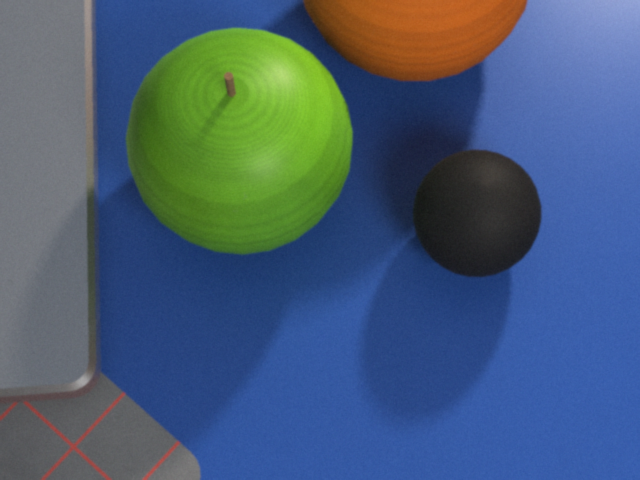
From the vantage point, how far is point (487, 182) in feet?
1.245

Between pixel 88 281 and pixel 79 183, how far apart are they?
34 millimetres

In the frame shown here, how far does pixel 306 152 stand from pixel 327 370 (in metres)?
0.074

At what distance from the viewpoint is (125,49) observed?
1.454ft

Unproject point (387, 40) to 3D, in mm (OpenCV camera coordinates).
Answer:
(21, -61, 390)

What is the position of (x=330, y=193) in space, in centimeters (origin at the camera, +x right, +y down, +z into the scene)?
(0.3, -1.4, 38.2)

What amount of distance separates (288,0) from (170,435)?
6.27 inches

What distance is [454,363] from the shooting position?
0.401 meters

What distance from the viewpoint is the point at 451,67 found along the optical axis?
15.85 inches

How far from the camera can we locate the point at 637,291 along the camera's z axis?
408mm

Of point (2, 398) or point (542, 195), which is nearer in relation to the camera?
point (2, 398)

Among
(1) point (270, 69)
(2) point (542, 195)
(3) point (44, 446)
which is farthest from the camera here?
(2) point (542, 195)

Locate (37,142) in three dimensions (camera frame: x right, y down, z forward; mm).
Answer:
(-93, -32, 417)

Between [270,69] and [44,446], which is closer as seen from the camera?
[270,69]

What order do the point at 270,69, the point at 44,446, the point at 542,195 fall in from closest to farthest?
1. the point at 270,69
2. the point at 44,446
3. the point at 542,195

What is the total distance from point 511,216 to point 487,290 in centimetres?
3.8

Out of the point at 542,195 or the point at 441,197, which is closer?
the point at 441,197

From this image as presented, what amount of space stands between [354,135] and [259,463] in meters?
0.115

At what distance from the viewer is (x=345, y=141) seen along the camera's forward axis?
0.382m

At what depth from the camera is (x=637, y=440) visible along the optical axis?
391 millimetres

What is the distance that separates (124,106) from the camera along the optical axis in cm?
43.5

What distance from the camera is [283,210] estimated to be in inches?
14.62

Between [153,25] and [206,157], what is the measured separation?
0.102 metres
